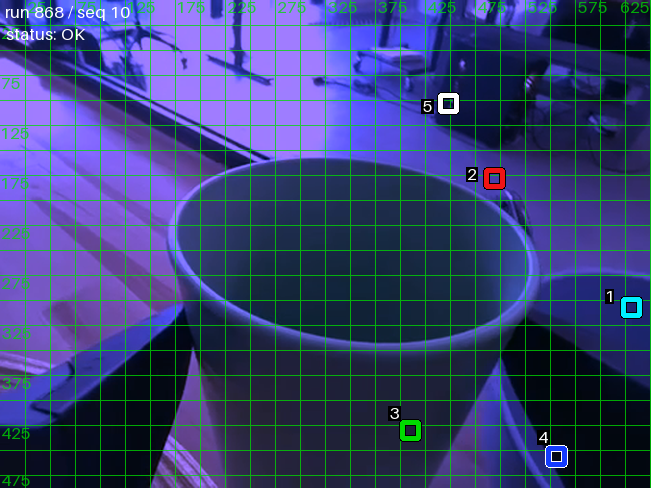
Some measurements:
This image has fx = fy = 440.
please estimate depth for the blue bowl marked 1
0.201 m

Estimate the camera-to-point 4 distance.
0.087 m

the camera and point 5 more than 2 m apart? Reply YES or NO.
YES

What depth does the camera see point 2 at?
2.386 m

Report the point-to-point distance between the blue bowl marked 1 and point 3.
0.173 m

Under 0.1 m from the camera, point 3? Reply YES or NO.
YES

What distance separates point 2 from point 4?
2.485 m

